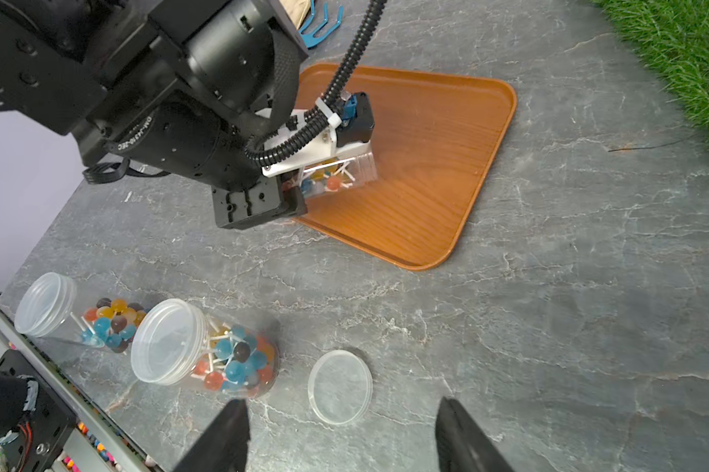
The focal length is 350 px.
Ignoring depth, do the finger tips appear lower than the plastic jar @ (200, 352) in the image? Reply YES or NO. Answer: YES.
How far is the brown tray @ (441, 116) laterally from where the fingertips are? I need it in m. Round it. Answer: Right by 0.11 metres.
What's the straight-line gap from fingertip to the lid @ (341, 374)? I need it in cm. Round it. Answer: 22 centimetres.
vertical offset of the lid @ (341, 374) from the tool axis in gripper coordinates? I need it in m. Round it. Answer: Down by 0.16 metres.
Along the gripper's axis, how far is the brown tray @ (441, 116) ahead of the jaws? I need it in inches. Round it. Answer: 13 inches.
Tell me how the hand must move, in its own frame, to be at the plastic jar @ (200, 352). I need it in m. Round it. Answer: Left by 0.10 metres; down by 0.10 metres; forward by 0.12 metres.
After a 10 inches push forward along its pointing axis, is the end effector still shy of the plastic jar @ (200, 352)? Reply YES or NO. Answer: NO.
